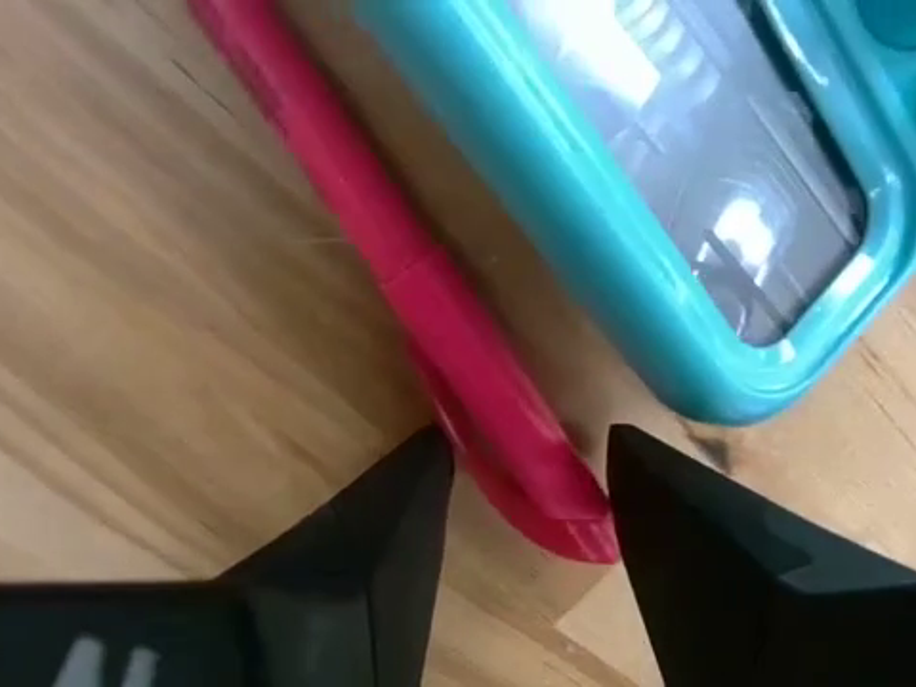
Input: need to line up on the red pen at pixel (405, 287), how much each way
Output: left: 2.1 centimetres and up: 3.1 centimetres
Input: Estimate depth: the red pen at pixel (405, 287).
Output: 9.4 centimetres
